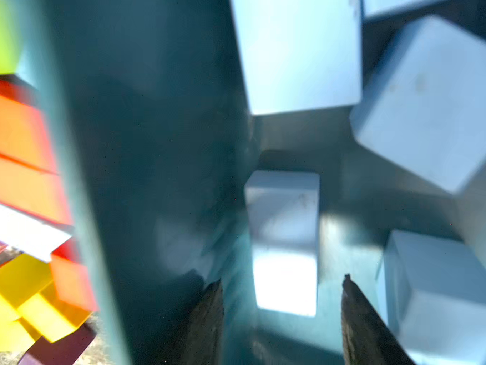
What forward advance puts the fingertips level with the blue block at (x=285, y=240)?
1.0 centimeters

